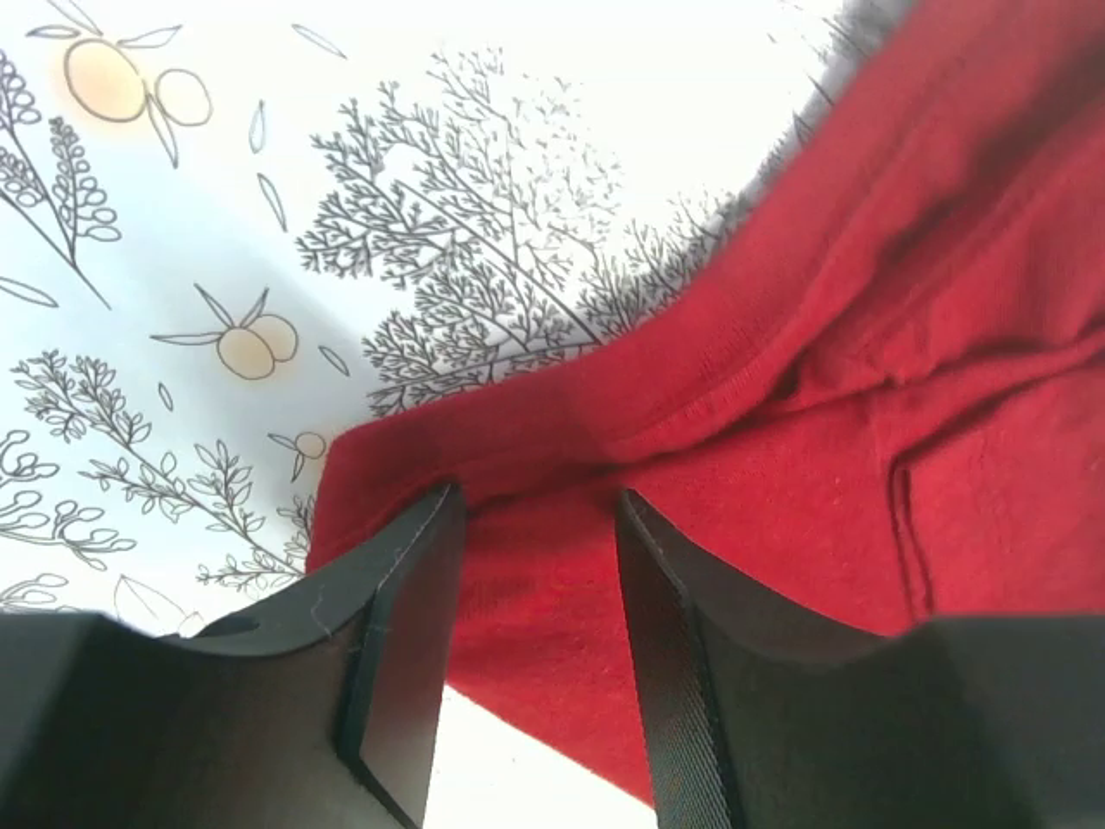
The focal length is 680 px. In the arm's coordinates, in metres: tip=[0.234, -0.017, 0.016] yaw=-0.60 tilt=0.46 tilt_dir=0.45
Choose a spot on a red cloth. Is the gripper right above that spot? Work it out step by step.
Red cloth: pixel (860, 410)
Where the gripper would land: (532, 502)
Gap right in the picture: about 0.069 m
Gap up in the picture: about 0.019 m
Picture right, in the arm's axes = (cos(yaw), sin(yaw)) = (cos(-0.60), sin(-0.60)) = (0.825, -0.565)
Picture up, in the arm's axes = (-sin(yaw), cos(yaw)) = (0.565, 0.825)
Move = gap right * picture right + gap up * picture up = 0.069 * (0.825, -0.565) + 0.019 * (0.565, 0.825) = (0.068, -0.023) m
Goal = tip + move = (0.234, -0.017) + (0.068, -0.023) = (0.302, -0.040) m
Length of the move = sqrt(0.068^2 + (-0.023)^2) = 0.072 m
Lined up (within 0.02 m)? 0.072 >= 0.02, so no
